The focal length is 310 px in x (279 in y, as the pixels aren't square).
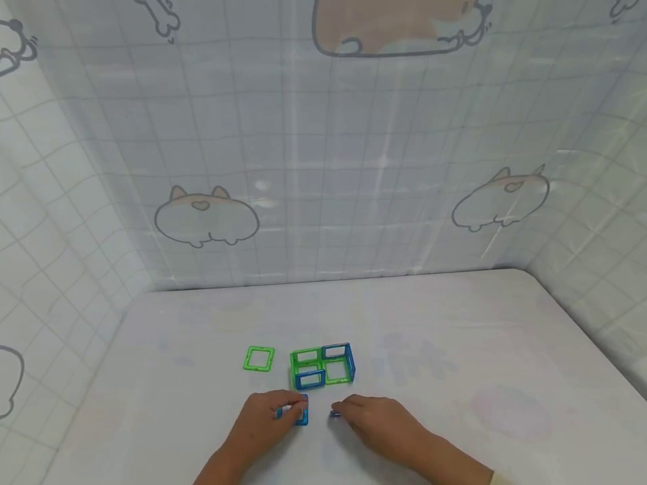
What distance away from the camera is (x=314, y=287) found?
79.5 cm

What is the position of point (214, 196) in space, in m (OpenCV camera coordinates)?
(-0.205, -0.096, 0.571)

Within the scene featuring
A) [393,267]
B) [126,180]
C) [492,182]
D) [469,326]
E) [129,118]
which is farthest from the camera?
[393,267]

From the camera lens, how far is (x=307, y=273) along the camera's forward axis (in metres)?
0.78

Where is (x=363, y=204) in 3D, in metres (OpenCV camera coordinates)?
(0.078, -0.083, 0.629)

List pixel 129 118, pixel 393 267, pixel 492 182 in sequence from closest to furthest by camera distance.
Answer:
pixel 129 118, pixel 492 182, pixel 393 267

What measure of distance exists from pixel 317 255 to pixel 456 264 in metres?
0.35

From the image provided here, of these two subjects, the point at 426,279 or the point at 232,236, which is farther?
the point at 426,279

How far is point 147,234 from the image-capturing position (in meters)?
0.64

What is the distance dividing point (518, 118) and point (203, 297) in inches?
30.10

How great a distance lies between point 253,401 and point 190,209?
0.39 m

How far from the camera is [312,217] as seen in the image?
0.64 metres

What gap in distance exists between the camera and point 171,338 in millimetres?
657

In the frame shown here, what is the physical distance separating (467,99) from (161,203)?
1.842 ft

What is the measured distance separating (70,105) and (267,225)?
38.5 centimetres

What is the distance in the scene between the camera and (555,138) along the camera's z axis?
59.2cm

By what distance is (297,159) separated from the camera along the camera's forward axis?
54.3cm

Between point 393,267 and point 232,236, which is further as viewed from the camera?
point 393,267

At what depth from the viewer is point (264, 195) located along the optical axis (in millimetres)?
589

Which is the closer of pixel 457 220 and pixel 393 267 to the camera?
pixel 457 220

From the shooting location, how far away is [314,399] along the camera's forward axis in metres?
0.57

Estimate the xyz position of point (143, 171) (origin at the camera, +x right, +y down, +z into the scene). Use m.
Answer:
(-0.319, -0.140, 0.530)

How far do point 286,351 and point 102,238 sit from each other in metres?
0.45
